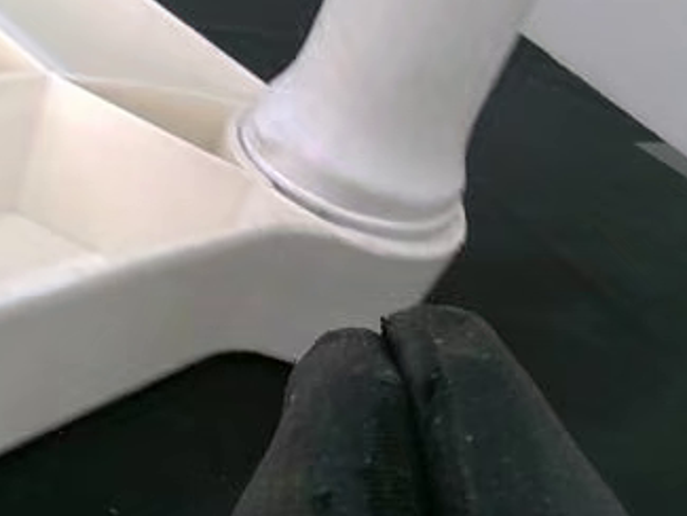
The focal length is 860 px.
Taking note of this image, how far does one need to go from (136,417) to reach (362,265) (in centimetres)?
6.4

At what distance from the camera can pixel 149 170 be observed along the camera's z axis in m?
0.208

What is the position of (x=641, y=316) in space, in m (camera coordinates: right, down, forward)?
(0.123, 0.024, 0.354)

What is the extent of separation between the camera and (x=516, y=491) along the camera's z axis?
2.53 inches

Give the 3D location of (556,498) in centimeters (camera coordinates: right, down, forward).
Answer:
(1.6, 1.8, 6.4)

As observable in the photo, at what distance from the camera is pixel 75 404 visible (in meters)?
0.184

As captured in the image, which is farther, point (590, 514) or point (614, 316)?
point (614, 316)

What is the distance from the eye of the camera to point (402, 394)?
78 mm

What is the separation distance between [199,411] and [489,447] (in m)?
0.148

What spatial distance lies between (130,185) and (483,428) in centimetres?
15.7

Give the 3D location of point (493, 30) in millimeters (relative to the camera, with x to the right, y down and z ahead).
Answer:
(33, -50, 190)

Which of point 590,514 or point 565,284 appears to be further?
point 565,284

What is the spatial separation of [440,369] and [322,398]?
0.011 meters

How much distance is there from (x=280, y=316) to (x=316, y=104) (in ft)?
0.177

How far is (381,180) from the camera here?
203mm

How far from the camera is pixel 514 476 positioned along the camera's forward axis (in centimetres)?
6.6

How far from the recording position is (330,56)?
199mm

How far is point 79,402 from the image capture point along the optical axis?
0.185 meters

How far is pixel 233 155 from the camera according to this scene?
0.695ft

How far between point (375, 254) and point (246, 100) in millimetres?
58
